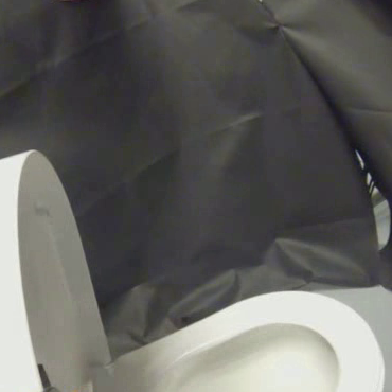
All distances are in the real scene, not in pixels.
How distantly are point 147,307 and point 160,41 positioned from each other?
94.1 centimetres

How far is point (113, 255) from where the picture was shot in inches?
38.17

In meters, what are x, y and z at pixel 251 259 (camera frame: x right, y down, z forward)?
(0.200, 0.234, 1.162)

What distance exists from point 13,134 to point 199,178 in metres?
0.535

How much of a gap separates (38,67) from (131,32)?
273mm

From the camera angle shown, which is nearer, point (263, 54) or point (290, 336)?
point (290, 336)

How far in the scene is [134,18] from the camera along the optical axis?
80.4 centimetres

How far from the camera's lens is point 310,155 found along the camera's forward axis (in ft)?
3.244

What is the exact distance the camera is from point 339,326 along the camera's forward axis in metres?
0.408

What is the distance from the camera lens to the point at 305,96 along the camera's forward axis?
35.84 inches

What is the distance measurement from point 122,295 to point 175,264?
0.669ft

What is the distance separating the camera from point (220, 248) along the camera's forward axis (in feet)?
3.654

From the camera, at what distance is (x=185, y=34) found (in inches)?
34.11

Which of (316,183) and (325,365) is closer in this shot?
(325,365)

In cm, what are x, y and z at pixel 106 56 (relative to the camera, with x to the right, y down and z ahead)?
(-18.7, -42.2, 80.3)

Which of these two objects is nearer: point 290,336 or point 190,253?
point 290,336

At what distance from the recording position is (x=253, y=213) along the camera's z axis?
43.32 inches
